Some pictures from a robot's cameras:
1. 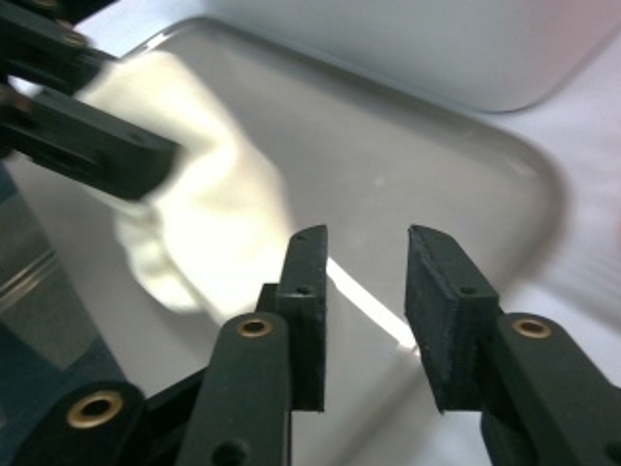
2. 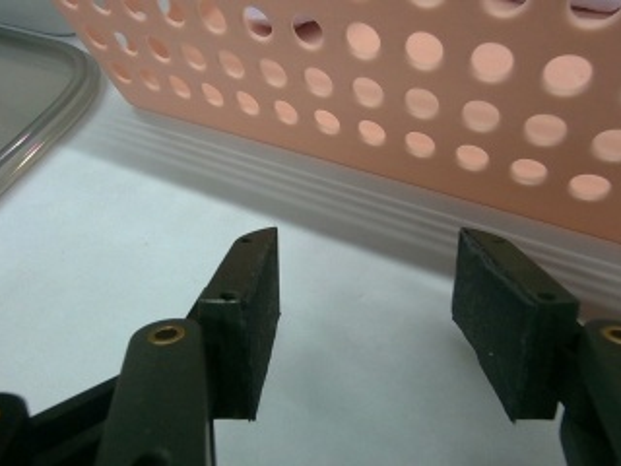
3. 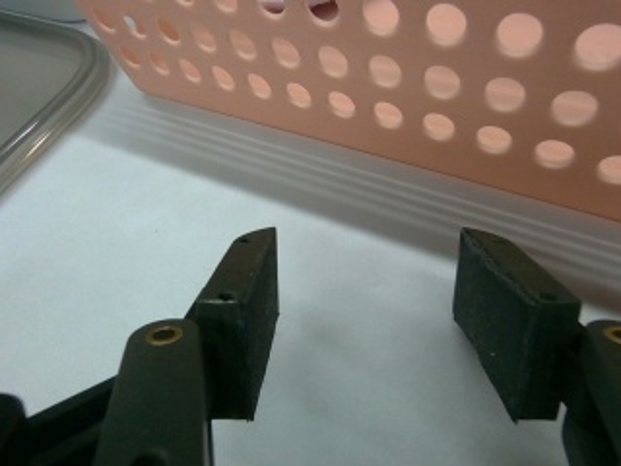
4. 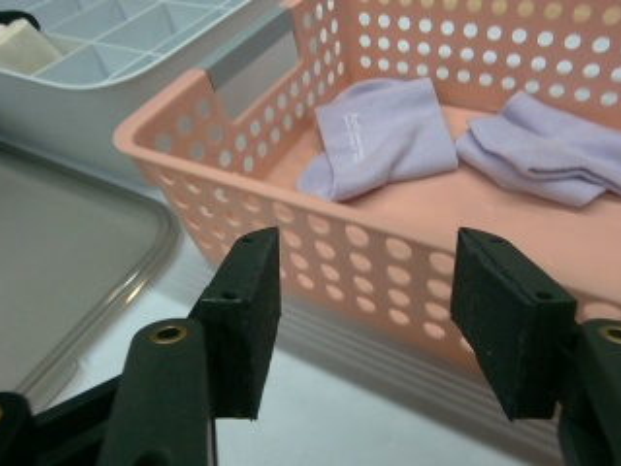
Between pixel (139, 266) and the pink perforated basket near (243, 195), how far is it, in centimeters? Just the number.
11.1

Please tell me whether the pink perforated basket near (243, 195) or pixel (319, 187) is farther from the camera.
pixel (319, 187)

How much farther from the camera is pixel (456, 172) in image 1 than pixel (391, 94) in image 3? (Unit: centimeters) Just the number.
5.9

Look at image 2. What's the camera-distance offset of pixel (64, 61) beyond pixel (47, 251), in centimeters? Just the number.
6.1

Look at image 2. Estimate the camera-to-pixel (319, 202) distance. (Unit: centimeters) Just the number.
14.4

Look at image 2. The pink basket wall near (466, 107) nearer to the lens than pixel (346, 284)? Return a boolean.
true

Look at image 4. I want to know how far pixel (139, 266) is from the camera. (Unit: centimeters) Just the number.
23.9

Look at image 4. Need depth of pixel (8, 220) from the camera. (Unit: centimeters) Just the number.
28.4

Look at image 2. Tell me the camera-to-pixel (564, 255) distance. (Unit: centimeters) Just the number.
11.9

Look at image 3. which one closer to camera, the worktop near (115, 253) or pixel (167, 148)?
worktop near (115, 253)

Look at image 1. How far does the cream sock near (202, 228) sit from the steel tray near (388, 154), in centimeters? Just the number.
9.6

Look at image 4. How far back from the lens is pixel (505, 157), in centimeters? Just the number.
22.3

